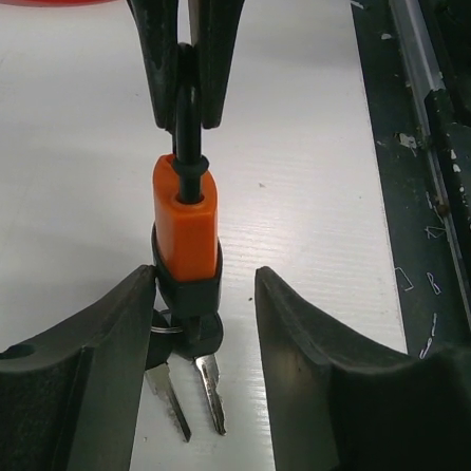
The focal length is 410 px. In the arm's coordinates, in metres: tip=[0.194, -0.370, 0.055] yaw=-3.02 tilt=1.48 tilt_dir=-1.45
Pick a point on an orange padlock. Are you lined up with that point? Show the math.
Orange padlock: at (188, 222)
Spot straight below the gripper: (203, 274)
Error right in the picture: about -0.006 m
Error up in the picture: about 0.000 m
Picture right, in the arm's axes = (cos(yaw), sin(yaw)) = (cos(-3.02), sin(-3.02)) = (-0.993, -0.121)
Picture up, in the arm's axes = (-sin(yaw), cos(yaw)) = (0.121, -0.993)
Move = error right * picture right + error up * picture up = -0.006 * (-0.993, -0.121) + 0.000 * (0.121, -0.993) = (0.006, 0.001) m
New position = tip + move = (0.194, -0.370) + (0.006, 0.001) = (0.200, -0.369) m
Distance to move = sqrt(0.006^2 + 0.001^2) = 0.006 m
Lined up (within 0.02 m)? 0.006 < 0.02, so yes
